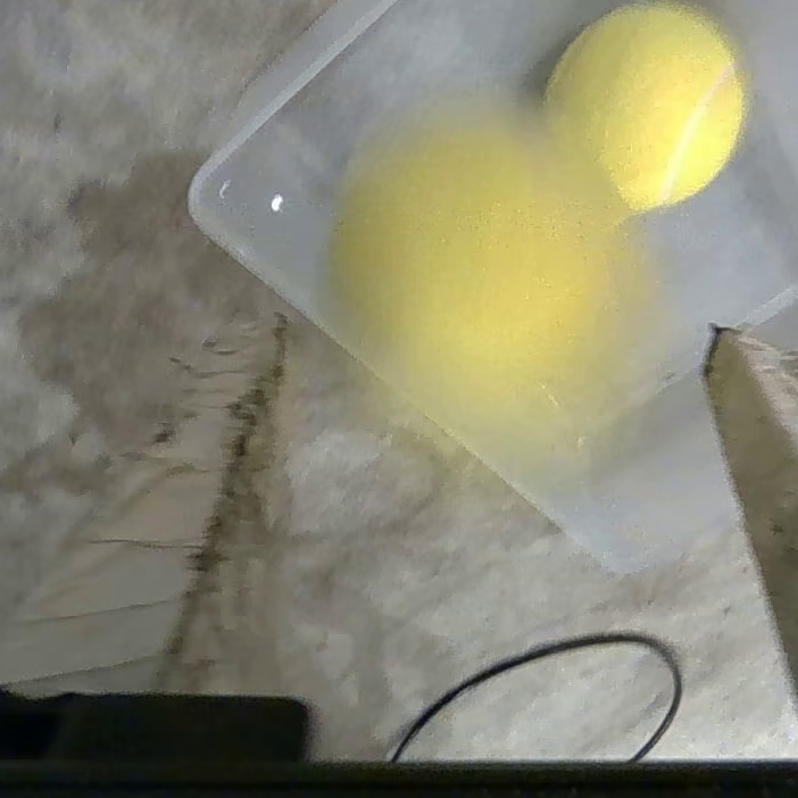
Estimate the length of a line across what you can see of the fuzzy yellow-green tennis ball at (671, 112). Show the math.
Physical size ≈ 6.3 cm
Edge pixels: (587, 28), (723, 164)
Size in the image = √((723 − 587)² + (164 − 28)²) = 192 px
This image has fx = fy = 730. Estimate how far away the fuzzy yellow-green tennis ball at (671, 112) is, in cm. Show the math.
Distance = focal length × physical size / size in the image = 730 × 6.3 / 192 = 24.0 cm
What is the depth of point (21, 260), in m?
0.276
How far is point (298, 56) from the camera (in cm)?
24.2
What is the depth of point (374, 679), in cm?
48.8
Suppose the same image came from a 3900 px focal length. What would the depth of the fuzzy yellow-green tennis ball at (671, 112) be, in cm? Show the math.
Distance = focal length × physical size / size in the image = 3900 × 6.3 / 192 = 128.0 cm
